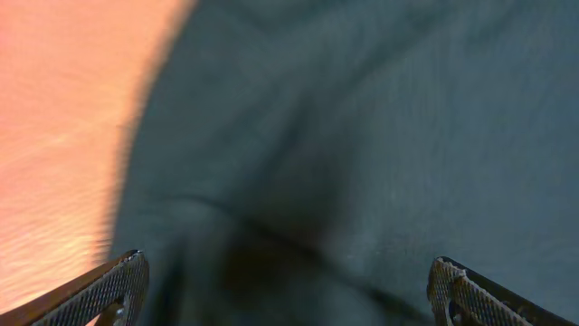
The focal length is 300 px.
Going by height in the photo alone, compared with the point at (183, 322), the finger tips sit higher.
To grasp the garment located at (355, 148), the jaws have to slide right.
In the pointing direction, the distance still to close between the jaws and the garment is 86 mm.
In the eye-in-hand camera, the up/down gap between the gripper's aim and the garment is 6 mm up.
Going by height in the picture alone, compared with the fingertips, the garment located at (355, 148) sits higher.
